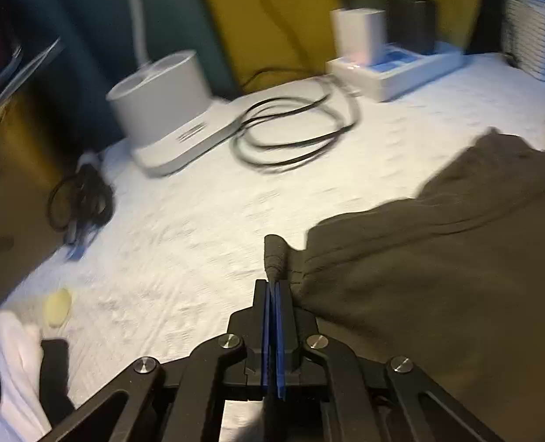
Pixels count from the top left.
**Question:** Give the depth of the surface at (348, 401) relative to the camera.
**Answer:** 5.1 centimeters

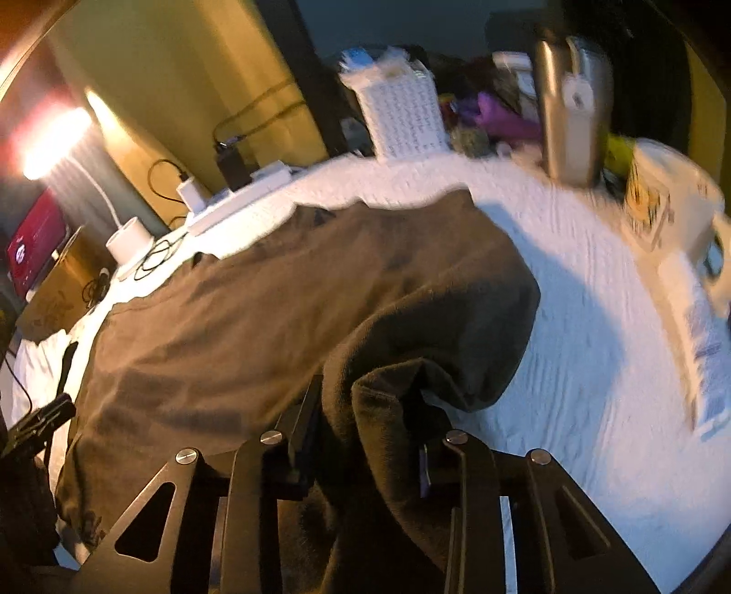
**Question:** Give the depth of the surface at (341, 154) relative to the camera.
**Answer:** 42.0 centimeters

